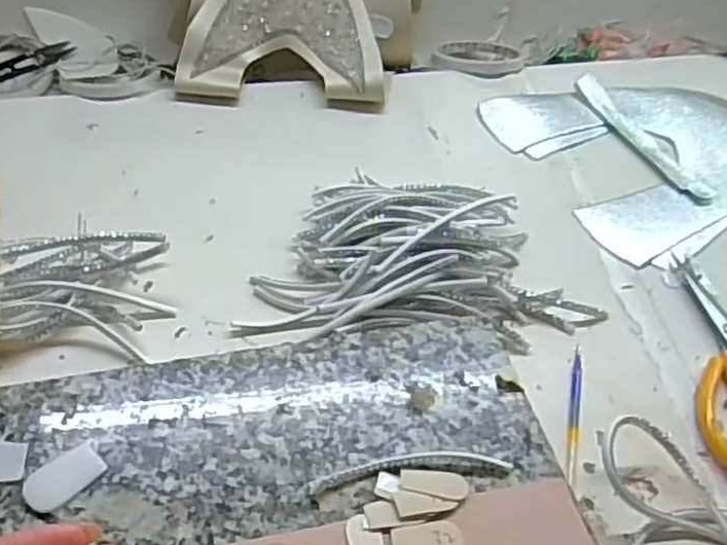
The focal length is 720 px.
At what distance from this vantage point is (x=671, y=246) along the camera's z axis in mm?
598

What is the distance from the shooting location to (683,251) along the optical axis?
0.597 m

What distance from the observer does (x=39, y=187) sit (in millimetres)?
540

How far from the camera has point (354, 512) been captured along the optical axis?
0.393m

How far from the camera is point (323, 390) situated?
44.1cm

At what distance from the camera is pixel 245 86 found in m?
0.671

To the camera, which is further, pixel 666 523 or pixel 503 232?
pixel 503 232

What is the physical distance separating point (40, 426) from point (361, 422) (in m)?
0.188

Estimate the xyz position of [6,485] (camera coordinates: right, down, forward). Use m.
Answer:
(-0.194, 0.116, 0.371)

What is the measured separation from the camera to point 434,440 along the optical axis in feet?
1.412

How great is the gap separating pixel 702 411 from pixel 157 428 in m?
0.350

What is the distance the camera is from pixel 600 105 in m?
0.707

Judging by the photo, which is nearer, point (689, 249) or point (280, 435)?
point (280, 435)

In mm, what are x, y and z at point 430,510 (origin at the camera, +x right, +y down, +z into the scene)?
(35, 130, 395)

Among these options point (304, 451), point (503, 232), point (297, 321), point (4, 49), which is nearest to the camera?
point (304, 451)

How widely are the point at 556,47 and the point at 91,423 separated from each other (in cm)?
61.8

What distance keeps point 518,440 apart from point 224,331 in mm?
202

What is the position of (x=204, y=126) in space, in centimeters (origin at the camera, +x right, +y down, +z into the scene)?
(-14.1, -12.7, 62.8)

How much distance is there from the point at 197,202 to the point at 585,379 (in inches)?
12.31

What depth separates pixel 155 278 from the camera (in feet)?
1.671

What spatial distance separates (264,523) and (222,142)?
347 millimetres

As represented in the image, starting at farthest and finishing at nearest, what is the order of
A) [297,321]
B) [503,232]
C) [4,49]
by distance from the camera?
[4,49]
[503,232]
[297,321]
